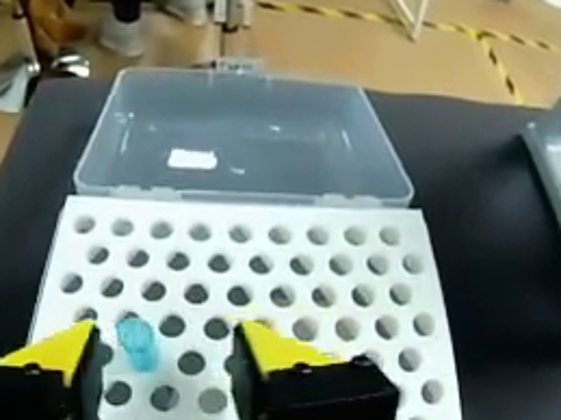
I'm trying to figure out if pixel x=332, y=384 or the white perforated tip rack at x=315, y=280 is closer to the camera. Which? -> Comparing pixel x=332, y=384 with the white perforated tip rack at x=315, y=280, the nearer to the camera is pixel x=332, y=384.
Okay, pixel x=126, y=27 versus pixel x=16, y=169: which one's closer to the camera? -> Comparing pixel x=126, y=27 and pixel x=16, y=169, the smaller distance from the camera belongs to pixel x=16, y=169.
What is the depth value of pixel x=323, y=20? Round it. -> Pixel x=323, y=20 appears at a camera distance of 177 centimetres.
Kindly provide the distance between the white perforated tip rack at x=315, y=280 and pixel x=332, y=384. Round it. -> The white perforated tip rack at x=315, y=280 and pixel x=332, y=384 are 6 centimetres apart.
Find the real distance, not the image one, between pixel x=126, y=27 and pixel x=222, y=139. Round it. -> distance from pixel x=126, y=27 to pixel x=222, y=139 is roughly 138 centimetres
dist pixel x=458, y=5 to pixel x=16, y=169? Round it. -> Going straight from pixel x=458, y=5 to pixel x=16, y=169 covers 234 centimetres.
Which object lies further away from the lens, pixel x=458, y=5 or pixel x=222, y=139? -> Comparing pixel x=222, y=139 and pixel x=458, y=5, the more distant object is pixel x=458, y=5.
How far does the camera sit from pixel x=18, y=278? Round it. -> The distance between the camera and pixel x=18, y=278 comes out to 19 centimetres.
